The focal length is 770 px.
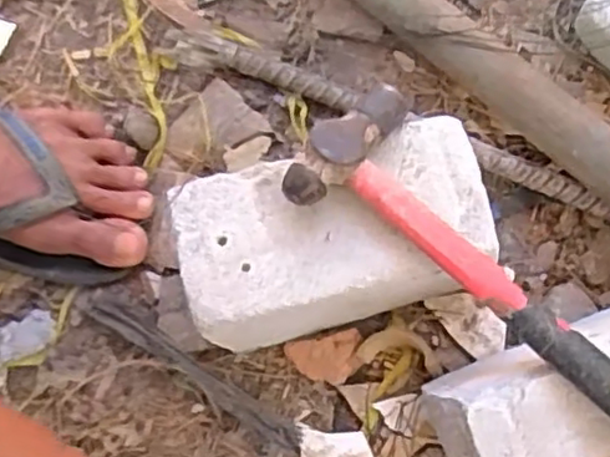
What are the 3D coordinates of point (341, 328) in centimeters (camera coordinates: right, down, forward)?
(2.8, 7.2, 55.9)

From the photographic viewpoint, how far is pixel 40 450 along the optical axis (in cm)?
32.2

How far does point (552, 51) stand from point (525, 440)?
0.324 meters

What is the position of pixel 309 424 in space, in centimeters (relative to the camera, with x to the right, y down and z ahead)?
(0.5, 14.1, 56.0)

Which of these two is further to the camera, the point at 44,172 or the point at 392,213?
the point at 44,172

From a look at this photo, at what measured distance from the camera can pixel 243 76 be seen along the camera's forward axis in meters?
0.630

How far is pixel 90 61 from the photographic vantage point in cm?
66.2

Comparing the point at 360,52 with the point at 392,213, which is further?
the point at 360,52

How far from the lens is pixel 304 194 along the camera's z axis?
475 millimetres

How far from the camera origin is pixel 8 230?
59.7 centimetres

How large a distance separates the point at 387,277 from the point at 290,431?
145 millimetres

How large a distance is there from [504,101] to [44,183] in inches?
13.19

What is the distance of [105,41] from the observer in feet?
2.191

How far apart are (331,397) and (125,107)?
0.921ft

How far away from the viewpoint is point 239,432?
1.842ft

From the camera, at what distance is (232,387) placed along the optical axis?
1.858ft

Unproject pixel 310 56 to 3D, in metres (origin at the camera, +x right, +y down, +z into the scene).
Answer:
(0.007, -0.136, 0.628)

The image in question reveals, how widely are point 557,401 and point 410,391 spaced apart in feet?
0.447

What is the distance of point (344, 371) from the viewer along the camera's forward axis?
0.561 meters

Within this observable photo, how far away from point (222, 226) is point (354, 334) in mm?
129
